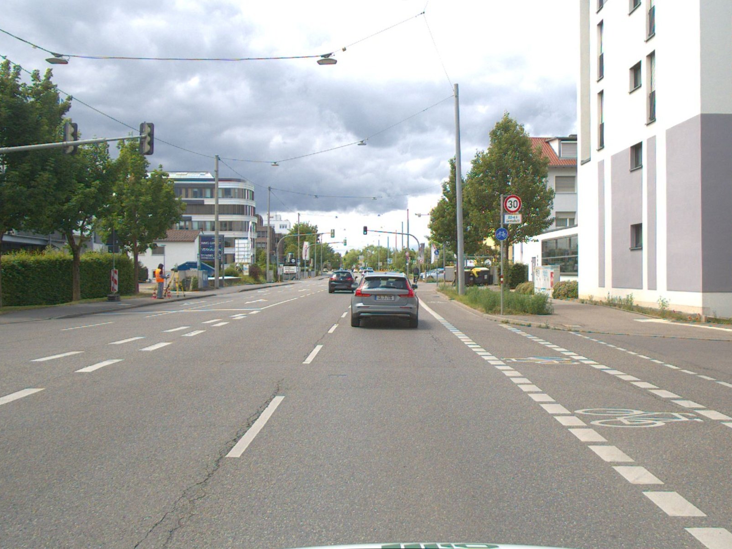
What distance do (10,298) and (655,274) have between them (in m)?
28.3

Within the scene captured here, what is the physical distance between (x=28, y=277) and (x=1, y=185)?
867 cm

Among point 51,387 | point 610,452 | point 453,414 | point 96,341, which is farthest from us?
point 96,341

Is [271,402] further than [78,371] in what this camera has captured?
No

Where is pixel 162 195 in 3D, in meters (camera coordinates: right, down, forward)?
(-12.11, -4.47, 44.56)

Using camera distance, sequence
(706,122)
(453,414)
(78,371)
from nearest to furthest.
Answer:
(453,414) < (78,371) < (706,122)

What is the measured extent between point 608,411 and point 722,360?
5.96 metres

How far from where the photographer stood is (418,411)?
8.09m

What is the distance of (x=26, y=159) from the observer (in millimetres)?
28859

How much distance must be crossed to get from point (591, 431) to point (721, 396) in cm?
303

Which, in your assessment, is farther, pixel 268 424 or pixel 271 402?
pixel 271 402

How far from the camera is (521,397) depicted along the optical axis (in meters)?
8.95

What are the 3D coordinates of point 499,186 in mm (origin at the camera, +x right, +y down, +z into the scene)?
(5147, -3218, 28302)

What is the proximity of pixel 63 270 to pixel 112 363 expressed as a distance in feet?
96.1

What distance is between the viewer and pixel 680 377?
10506 mm

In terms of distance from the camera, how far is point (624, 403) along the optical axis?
27.8 ft

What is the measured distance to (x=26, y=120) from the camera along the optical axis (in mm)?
29041

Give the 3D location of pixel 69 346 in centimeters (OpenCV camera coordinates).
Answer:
(-580, 134, 1478)

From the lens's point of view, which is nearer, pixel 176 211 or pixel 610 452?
pixel 610 452

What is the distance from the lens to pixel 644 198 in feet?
87.1

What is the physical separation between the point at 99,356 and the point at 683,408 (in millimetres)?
9336

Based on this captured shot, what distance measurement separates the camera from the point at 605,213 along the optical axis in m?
31.1

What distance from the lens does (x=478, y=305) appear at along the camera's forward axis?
94.1 feet
